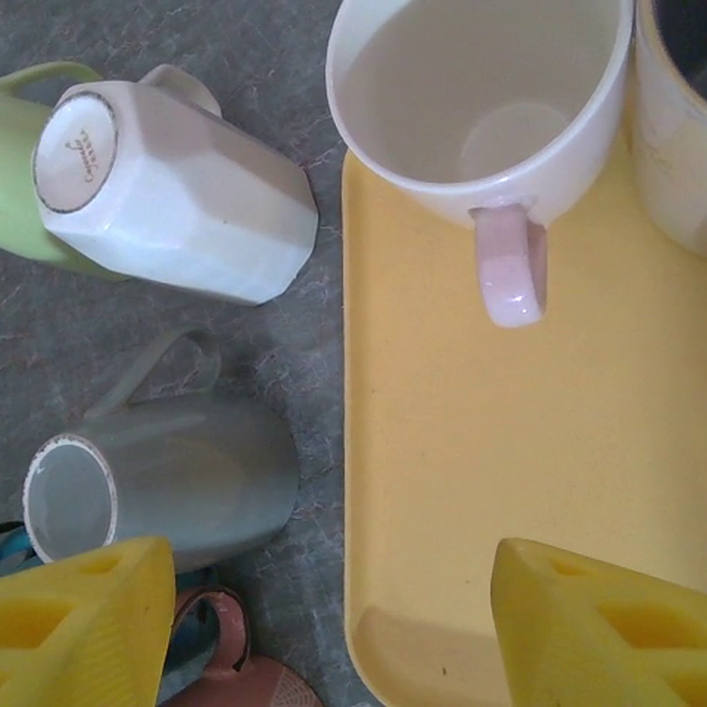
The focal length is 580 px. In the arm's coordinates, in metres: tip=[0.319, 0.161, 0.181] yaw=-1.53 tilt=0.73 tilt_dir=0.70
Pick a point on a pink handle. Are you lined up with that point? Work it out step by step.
Pink handle: at (510, 268)
Going straight down, the gripper lands at: (526, 471)
Gap right in the picture ≈ 0.015 m (as if seen from straight overhead; perspective puts the point's pixel left of the landing spot)
Gap up in the picture ≈ 0.063 m
Picture right, in the arm's axes = (cos(yaw), sin(yaw)) = (cos(-1.53), sin(-1.53)) = (0.041, -0.999)
Picture up, in the arm's axes = (-sin(yaw), cos(yaw)) = (0.999, 0.041)
Move = gap right × picture right + gap up × picture up = 0.015 × (0.041, -0.999) + 0.063 × (0.999, 0.041) = (0.064, -0.012) m
Goal = tip + move = (0.319, 0.161) + (0.064, -0.012) = (0.383, 0.149) m
Distance to move = √(0.064² + (-0.012)²) = 0.065 m
Lined up (within 0.02 m)? 0.065 ≥ 0.02, so no
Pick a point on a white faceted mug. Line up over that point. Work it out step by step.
White faceted mug: at (173, 184)
Going straight down, the gripper lands at: (526, 471)
Gap right in the picture ≈ -0.102 m
Gap up in the picture ≈ 0.107 m
Picture right, in the arm's axes = (cos(yaw), sin(yaw)) = (cos(-1.53), sin(-1.53)) = (0.041, -0.999)
Picture up, in the arm's axes = (-sin(yaw), cos(yaw)) = (0.999, 0.041)
Move = gap right × picture right + gap up × picture up = -0.102 × (0.041, -0.999) + 0.107 × (0.999, 0.041) = (0.103, 0.106) m
Goal = tip + move = (0.319, 0.161) + (0.103, 0.106) = (0.422, 0.267) m
Distance to move = √(0.103² + 0.106²) = 0.148 m
Lined up before the move (within 0.02 m)? 0.148 ≥ 0.02, so no
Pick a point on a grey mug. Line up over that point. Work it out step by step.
Grey mug: at (173, 479)
Going straight down, the gripper lands at: (526, 471)
Gap right in the picture ≈ -0.118 m
Gap up in the picture ≈ -0.002 m
Picture right, in the arm's axes = (cos(yaw), sin(yaw)) = (cos(-1.53), sin(-1.53)) = (0.041, -0.999)
Picture up, in the arm's axes = (-sin(yaw), cos(yaw)) = (0.999, 0.041)
Move = gap right × picture right + gap up × picture up = -0.118 × (0.041, -0.999) + (-0.002) × (0.999, 0.041) = (-0.007, 0.118) m
Goal = tip + move = (0.319, 0.161) + (-0.007, 0.118) = (0.312, 0.279) m
Distance to move = √((-0.007)² + 0.118²) = 0.118 m
Lined up before the move (within 0.02 m)? 0.118 ≥ 0.02, so no
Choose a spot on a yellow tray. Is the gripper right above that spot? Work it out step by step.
Yellow tray: at (563, 442)
Going straight down, the gripper lands at: (526, 471)
Gap right in the picture ≈ 0.015 m
Gap up in the picture ≈ 0.011 m
Picture right, in the arm's axes = (cos(yaw), sin(yaw)) = (cos(-1.53), sin(-1.53)) = (0.041, -0.999)
Picture up, in the arm's axes = (-sin(yaw), cos(yaw)) = (0.999, 0.041)
Move = gap right × picture right + gap up × picture up = 0.015 × (0.041, -0.999) + 0.011 × (0.999, 0.041) = (0.012, -0.015) m
Goal = tip + move = (0.319, 0.161) + (0.012, -0.015) = (0.331, 0.146) m
Distance to move = √(0.012² + (-0.015)²) = 0.019 m
Lined up (within 0.02 m)? 0.019 < 0.02, so yes
